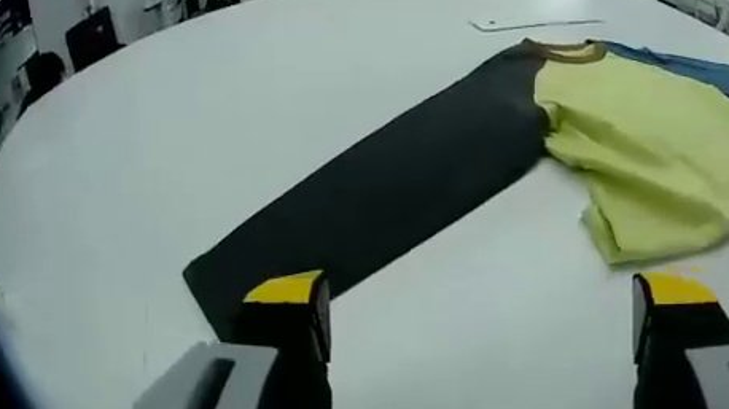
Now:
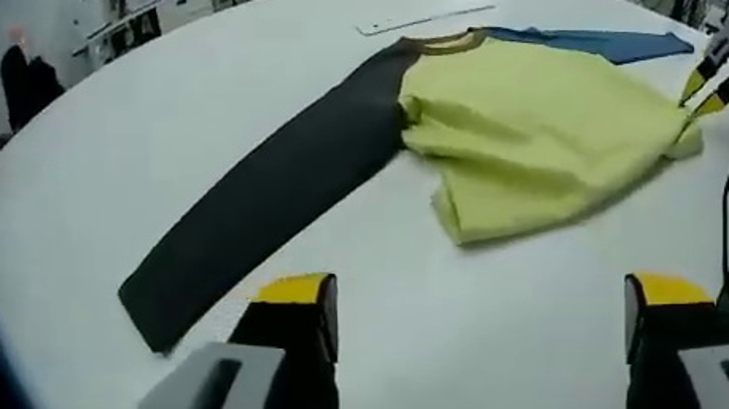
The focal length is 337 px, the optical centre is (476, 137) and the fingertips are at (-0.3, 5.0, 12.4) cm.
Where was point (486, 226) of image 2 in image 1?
[643, 248]
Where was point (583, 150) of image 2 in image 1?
[711, 181]
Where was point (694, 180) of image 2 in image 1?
out of view
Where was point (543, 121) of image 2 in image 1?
[676, 147]
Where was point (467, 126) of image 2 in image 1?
[606, 141]
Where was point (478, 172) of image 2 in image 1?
[620, 190]
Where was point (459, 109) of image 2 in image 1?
[602, 123]
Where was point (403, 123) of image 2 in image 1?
[545, 129]
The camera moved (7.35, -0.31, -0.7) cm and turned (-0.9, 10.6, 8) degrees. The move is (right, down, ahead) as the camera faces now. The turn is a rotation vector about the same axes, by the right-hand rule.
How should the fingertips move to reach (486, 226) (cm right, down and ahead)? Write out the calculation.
In image 1: (643, 248)
Lens distortion: too large to triangulate
Depth: about 22.1 cm
Right of the camera: about 0.7 cm
Down from the camera: about 6.0 cm
Offset = (right, down, depth) - fingertips = (0.7, 6.0, 22.1) - (-0.3, 5.0, 12.4) = (1.0, 1.0, 9.7) cm
Would closing now pinch that exact spot? no
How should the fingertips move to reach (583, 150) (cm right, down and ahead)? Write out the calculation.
In image 1: (711, 181)
Lens distortion: too large to triangulate
Depth: about 28.6 cm
Right of the camera: about 9.4 cm
Down from the camera: about 1.2 cm
Offset = (right, down, depth) - fingertips = (9.4, 1.2, 28.6) - (-0.3, 5.0, 12.4) = (9.7, -3.8, 16.2) cm
Would closing now pinch that exact spot? no
